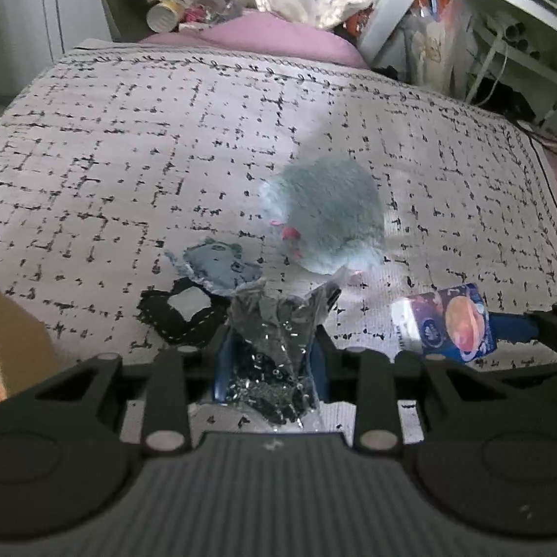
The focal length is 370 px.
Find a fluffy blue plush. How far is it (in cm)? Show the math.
Position in the image: (330, 199)
Opposite edges: (313, 162), (335, 271)
Span in pixels = √((335 - 313)² + (271 - 162)²) = 111 px
Actual span ≈ 7.7 cm
Depth = focal length × actual span / span in pixels = 370 × 7.7 / 111 = 25.7 cm
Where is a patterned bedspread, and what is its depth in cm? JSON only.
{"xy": [128, 155], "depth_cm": 33.4}
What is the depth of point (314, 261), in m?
0.266
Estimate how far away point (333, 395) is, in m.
0.098
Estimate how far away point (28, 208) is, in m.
0.285
